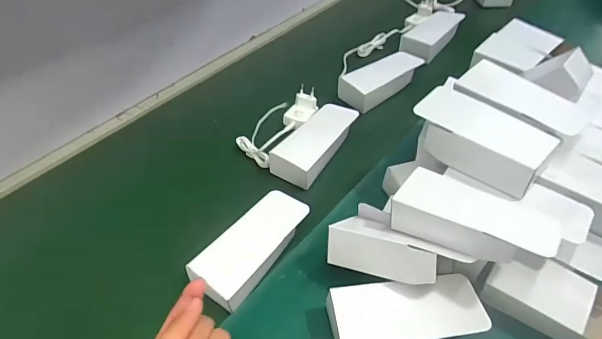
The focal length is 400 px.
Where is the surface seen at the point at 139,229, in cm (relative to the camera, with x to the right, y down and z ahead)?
(-23.3, 8.7, 57.2)

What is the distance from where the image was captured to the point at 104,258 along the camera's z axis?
0.546 m

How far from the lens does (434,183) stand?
41.9 cm

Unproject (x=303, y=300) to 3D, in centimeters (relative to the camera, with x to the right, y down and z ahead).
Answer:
(0.3, 14.4, 44.0)

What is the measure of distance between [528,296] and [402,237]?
5.35 inches

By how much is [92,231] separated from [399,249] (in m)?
0.418

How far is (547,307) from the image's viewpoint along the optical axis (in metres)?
0.379

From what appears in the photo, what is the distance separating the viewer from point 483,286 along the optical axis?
41.0 cm

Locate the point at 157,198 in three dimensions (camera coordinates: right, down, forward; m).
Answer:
(-0.213, 0.043, 0.592)

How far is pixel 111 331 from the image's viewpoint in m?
0.525

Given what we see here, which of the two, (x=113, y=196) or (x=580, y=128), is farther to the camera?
(x=113, y=196)

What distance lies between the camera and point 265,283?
456mm

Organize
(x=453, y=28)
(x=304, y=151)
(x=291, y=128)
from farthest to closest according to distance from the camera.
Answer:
1. (x=453, y=28)
2. (x=291, y=128)
3. (x=304, y=151)

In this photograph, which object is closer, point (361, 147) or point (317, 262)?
point (317, 262)

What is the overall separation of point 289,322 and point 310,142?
0.246 metres

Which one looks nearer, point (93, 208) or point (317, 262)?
point (317, 262)

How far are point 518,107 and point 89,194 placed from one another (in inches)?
22.60

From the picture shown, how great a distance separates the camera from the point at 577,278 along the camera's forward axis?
1.294 feet

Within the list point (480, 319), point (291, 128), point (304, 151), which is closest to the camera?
point (480, 319)

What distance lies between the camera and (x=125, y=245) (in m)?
0.561

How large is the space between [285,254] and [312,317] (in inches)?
3.38

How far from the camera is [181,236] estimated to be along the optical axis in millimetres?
582

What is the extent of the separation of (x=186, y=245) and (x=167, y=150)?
0.148 meters
